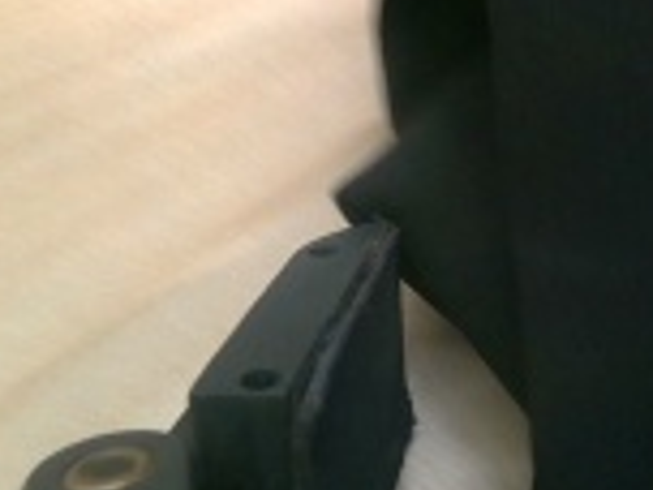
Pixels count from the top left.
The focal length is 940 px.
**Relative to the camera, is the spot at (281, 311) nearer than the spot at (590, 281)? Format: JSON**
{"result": true}

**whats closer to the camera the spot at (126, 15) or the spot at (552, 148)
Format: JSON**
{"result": "spot at (552, 148)"}

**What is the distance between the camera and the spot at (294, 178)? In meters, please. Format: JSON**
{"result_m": 0.120}

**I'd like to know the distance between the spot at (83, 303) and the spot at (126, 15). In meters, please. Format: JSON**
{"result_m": 0.048}

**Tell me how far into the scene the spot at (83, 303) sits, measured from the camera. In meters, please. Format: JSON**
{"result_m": 0.130}

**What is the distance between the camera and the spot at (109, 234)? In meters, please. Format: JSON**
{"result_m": 0.135}

